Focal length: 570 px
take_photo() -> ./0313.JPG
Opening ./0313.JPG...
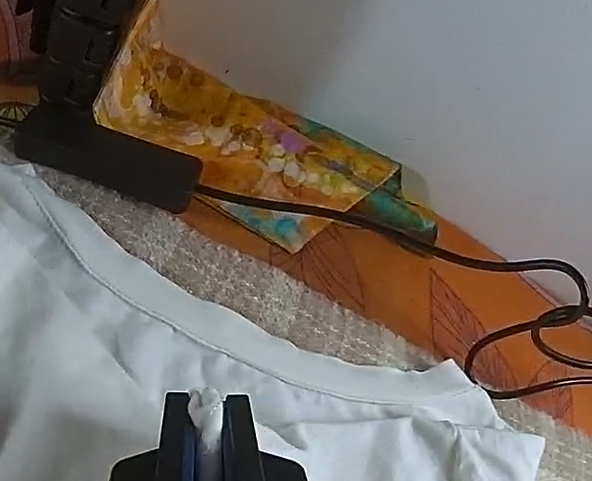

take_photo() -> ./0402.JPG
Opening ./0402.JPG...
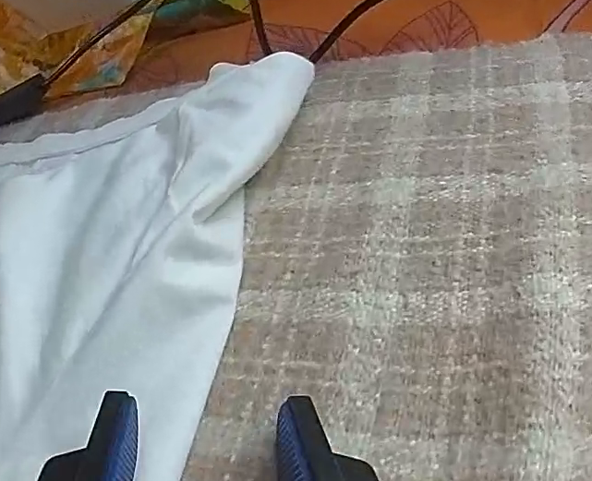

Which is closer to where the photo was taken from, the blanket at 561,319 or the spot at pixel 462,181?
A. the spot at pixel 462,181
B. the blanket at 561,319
B
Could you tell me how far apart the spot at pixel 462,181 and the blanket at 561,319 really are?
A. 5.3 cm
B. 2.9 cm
A
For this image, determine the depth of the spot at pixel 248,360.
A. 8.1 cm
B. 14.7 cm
B
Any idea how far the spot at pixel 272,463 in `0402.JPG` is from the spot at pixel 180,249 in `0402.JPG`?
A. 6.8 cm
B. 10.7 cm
A
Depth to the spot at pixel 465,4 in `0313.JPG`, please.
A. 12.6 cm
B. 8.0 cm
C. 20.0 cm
C
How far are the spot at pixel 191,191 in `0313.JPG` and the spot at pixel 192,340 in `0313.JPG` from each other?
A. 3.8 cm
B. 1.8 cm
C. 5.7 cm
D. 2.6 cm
C
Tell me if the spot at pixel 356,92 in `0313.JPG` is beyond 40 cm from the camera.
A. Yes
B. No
B
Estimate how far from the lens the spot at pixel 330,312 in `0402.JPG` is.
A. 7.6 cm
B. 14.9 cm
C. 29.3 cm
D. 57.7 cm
B
